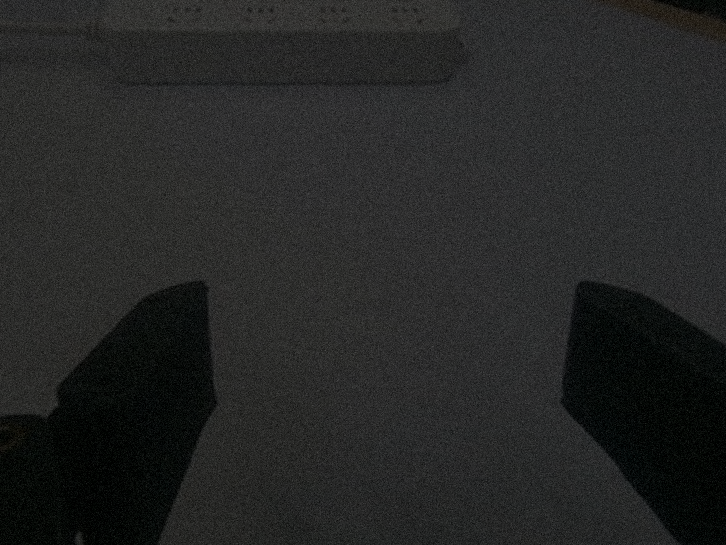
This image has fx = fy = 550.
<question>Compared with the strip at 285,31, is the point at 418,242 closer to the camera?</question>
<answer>Yes.</answer>
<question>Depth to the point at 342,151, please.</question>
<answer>10.8 in.</answer>
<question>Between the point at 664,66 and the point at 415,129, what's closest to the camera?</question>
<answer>The point at 415,129.</answer>
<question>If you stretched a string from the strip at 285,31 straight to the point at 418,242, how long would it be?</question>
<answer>5.9 in.</answer>
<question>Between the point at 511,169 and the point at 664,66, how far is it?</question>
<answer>6.8 in.</answer>
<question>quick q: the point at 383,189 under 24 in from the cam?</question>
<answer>Yes.</answer>
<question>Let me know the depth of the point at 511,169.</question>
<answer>10.8 in.</answer>
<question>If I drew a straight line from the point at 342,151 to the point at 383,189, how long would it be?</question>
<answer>1.4 in.</answer>
